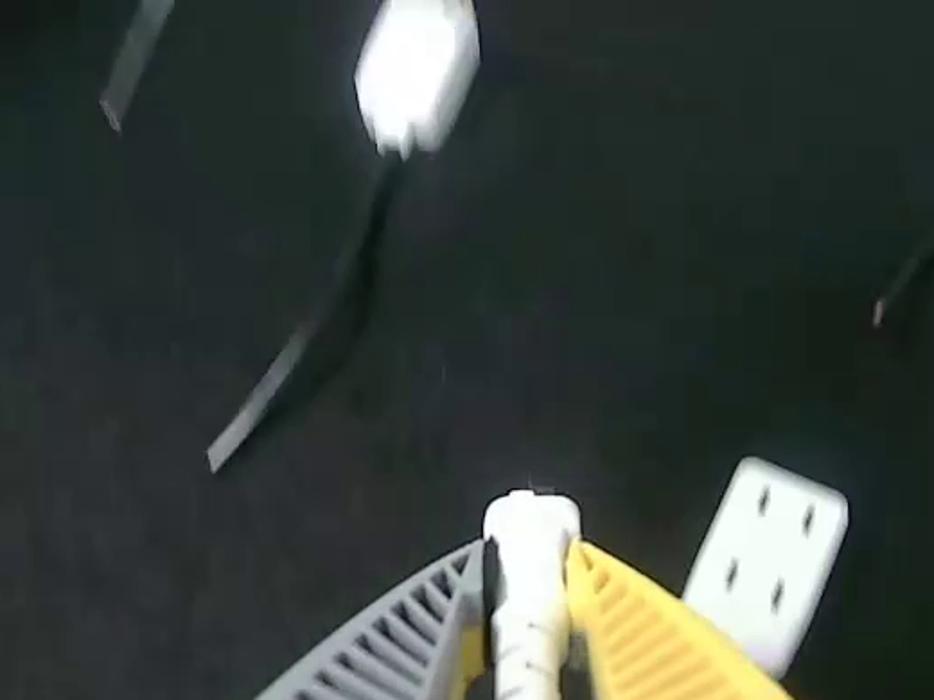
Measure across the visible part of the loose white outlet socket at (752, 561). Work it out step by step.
Real size: about 3.2 cm
Opposite edges: (702, 540), (823, 591)
Size in the image = sqrt((823 - 702)^2 + (591 - 540)^2) = 131 px
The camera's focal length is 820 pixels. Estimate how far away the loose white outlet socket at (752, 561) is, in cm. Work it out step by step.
Depth = focal length * real size / size in the image = 820 * 3.2 / 131 = 20.0 cm
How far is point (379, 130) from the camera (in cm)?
28.1
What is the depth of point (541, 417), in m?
0.24
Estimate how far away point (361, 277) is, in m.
0.26
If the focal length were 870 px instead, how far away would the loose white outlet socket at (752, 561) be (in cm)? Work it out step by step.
Depth = focal length * real size / size in the image = 870 * 3.2 / 131 = 21.3 cm
